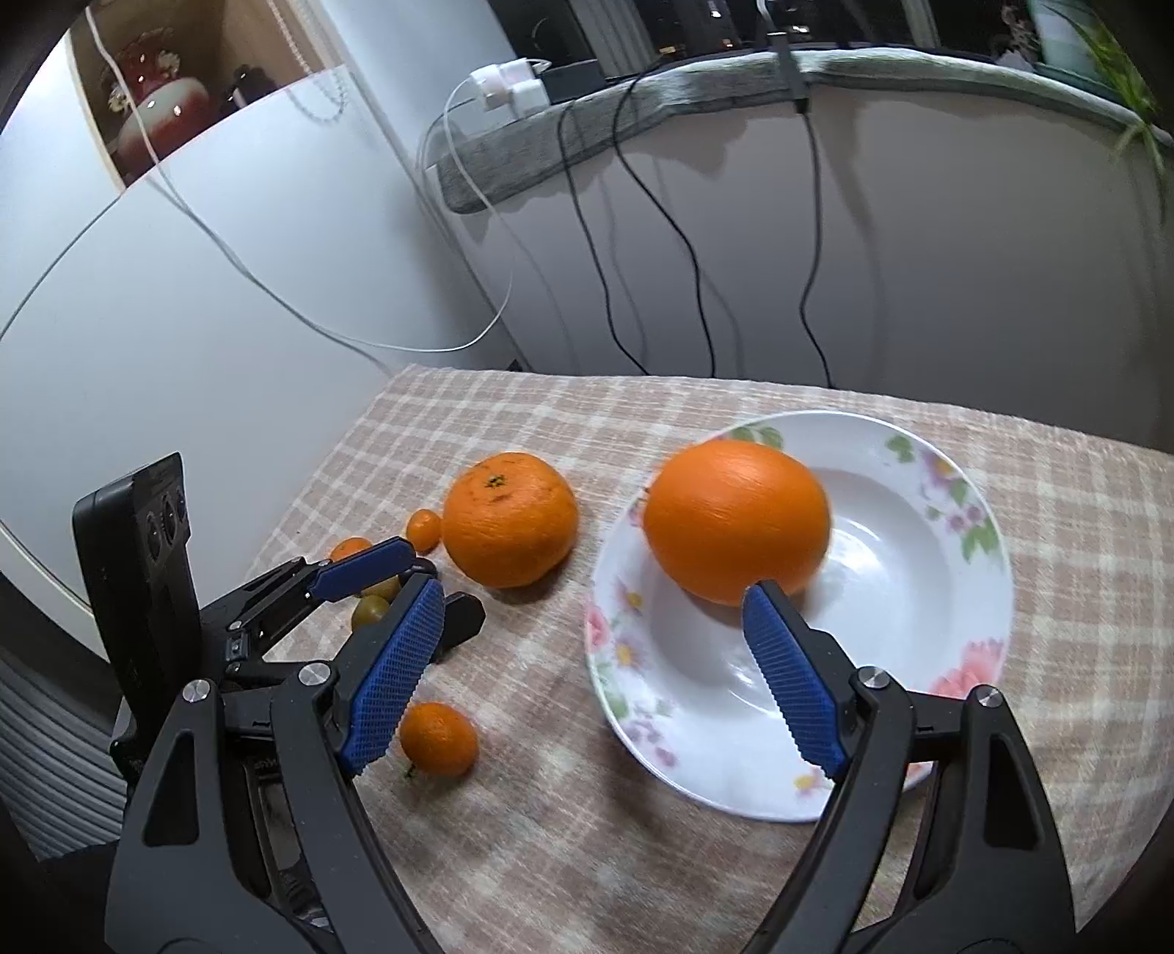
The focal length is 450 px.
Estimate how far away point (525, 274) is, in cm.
53.6
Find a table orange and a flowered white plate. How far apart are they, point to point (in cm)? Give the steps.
Table orange: at (511, 518), depth ≈ 21.2 cm
Flowered white plate: at (954, 588), depth ≈ 13.3 cm
Difference across the image ≈ 18.6 cm
Depth difference = 21.2 − 13.3 = 7.9 cm
Distance = √(difference across the image² + depth difference²) = √(18.6² + 7.9²) = 20.2 cm
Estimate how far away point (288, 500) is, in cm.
41.3
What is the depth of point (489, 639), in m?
0.229
